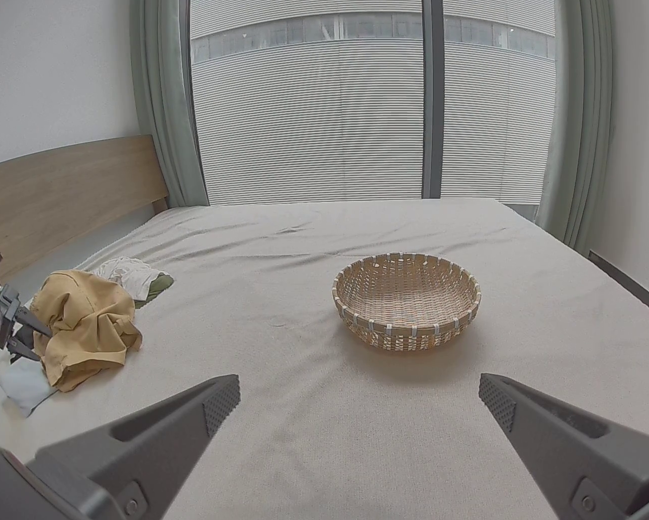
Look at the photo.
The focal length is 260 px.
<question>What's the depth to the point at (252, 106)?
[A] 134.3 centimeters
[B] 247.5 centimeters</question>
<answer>[A] 134.3 centimeters</answer>
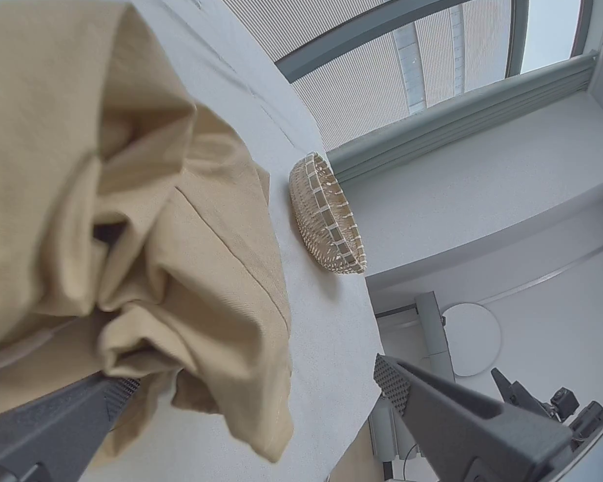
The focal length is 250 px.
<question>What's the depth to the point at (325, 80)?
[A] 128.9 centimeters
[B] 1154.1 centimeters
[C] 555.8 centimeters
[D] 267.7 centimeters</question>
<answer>[A] 128.9 centimeters</answer>
